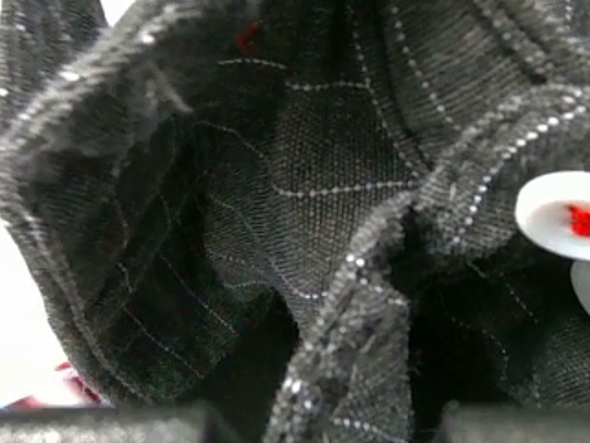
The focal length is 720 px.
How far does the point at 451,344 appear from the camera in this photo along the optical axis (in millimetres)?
100

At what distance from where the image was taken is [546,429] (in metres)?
0.033

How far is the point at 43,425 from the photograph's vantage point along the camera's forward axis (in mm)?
35

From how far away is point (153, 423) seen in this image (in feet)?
0.126

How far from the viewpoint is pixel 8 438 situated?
35 mm

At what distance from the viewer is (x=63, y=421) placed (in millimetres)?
36
